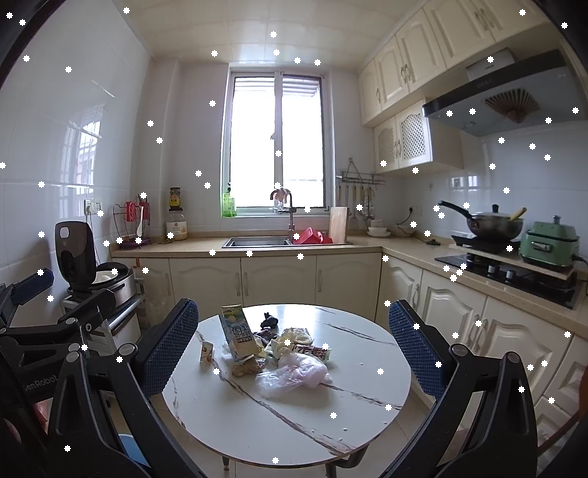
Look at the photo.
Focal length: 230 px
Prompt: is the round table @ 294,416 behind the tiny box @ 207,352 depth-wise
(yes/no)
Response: No.

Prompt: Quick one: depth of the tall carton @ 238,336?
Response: 0.43 metres.

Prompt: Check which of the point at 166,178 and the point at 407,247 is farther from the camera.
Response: The point at 166,178.

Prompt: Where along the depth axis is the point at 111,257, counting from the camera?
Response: 1.10 metres.

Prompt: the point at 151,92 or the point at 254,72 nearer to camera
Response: The point at 151,92.

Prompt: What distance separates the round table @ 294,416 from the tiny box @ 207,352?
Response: 0.25 metres.

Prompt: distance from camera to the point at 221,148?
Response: 1.69 metres.

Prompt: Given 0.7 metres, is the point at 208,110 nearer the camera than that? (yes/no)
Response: No.

